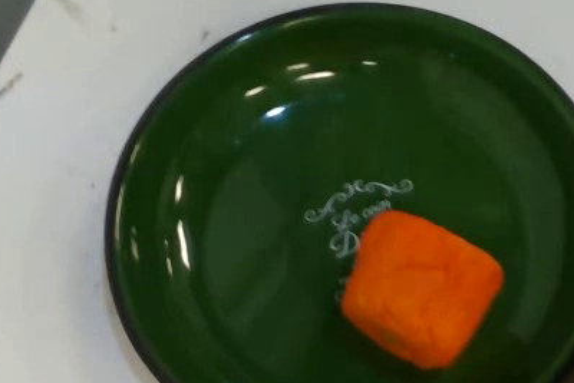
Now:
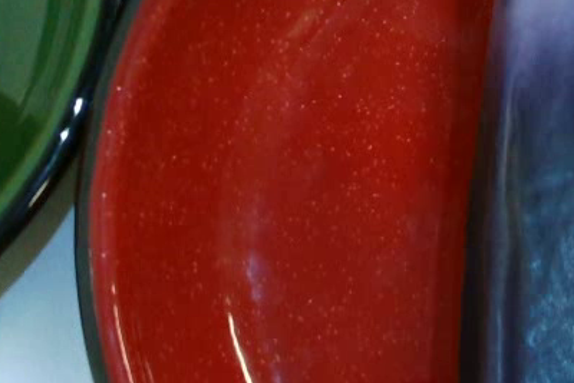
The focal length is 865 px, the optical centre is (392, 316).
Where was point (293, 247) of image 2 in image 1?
out of view
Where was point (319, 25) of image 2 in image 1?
out of view
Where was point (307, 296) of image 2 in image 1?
out of view
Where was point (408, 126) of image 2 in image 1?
out of view
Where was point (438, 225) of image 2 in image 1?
out of view
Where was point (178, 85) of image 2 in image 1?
out of view
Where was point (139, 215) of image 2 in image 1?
out of view
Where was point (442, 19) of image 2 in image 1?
out of view
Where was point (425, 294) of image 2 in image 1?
out of view
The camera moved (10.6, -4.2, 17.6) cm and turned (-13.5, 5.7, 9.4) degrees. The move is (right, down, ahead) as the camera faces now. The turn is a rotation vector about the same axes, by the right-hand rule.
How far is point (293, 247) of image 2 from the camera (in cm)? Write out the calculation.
Match in image 1: out of view, so can't triangulate
Depth ≈ 21.6 cm
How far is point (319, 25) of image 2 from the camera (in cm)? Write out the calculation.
Match in image 1: out of view, so can't triangulate
Depth ≈ 21.8 cm
